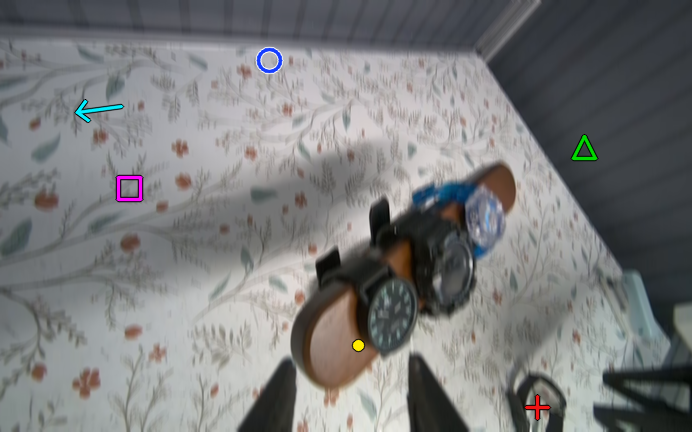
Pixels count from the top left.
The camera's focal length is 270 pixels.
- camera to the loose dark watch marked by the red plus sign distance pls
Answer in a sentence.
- Looking through the camera, the loose dark watch marked by the red plus sign is about 35.6 cm away.
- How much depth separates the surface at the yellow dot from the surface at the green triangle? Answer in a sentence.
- The depth gap between the surface at the yellow dot and the farther surface at the green triangle is 46.9 cm.
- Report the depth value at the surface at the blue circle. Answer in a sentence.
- In camera coordinates, the surface at the blue circle has a depth of 40.2 cm.
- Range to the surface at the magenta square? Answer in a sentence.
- In camera coordinates, the surface at the magenta square has a depth of 26.8 cm.
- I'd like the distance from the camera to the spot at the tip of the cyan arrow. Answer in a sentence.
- From the lens, the spot at the tip of the cyan arrow is about 27.5 cm away.
